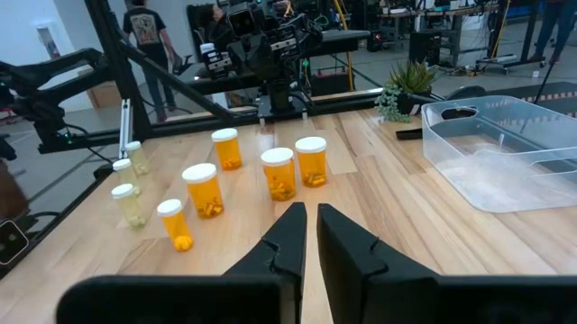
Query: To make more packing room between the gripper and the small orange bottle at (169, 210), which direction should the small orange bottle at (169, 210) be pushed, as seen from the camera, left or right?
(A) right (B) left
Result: (B) left
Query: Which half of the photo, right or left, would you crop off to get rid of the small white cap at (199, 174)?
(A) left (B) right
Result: (A) left
